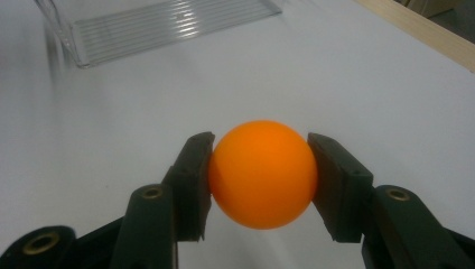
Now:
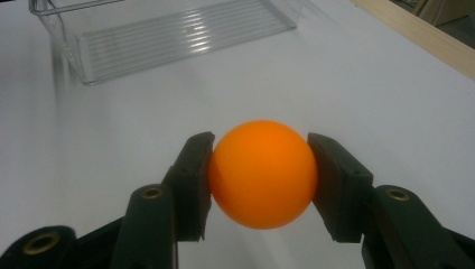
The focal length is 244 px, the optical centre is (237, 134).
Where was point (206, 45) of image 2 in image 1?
[196, 30]
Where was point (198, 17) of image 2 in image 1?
[187, 5]
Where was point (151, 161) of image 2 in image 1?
[145, 134]
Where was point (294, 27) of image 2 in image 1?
[279, 12]
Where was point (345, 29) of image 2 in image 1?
[328, 14]
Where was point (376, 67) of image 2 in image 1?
[357, 47]
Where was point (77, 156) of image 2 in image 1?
[75, 131]
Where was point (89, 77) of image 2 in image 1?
[83, 61]
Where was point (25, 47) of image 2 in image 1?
[19, 34]
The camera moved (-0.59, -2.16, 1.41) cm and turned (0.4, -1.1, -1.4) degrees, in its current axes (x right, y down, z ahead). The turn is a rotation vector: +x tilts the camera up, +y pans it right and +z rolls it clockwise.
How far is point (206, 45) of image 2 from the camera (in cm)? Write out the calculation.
In image 1: (196, 30)
Lens distortion: small
With the camera's turn undone = (196, 30) rotated by (-0.4, 1.1, 1.4) degrees = (203, 31)
Disparity in y = 31 − 45 = -14 px
Pixels from centre = 31 − 134 = -103 px
Depth = (focal length × move down − pixels from centre × move ahead) / disparity = (244 × (-2.16) − (-103) × 1.41) / (-14) = (-527.04 − (-145.23)) / (-14) = -381.81 / (-14) = 27.3 cm
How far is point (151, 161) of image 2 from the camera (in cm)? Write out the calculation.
In image 1: (145, 134)
Lens distortion: small
With the camera's turn undone = (145, 134) rotated by (-0.4, 1.1, 1.4) degrees = (150, 134)
Disparity in y = 134 − 161 = -27 px
Pixels from centre = 134 − 134 = 0 px
Depth = (focal length × move down − pixels from centre × move ahead) / disparity = (244 × (-2.16) − 0 × 1.41) / (-27) = (-527.04 − 0) / (-27) = -527.04 / (-27) = 19.5 cm
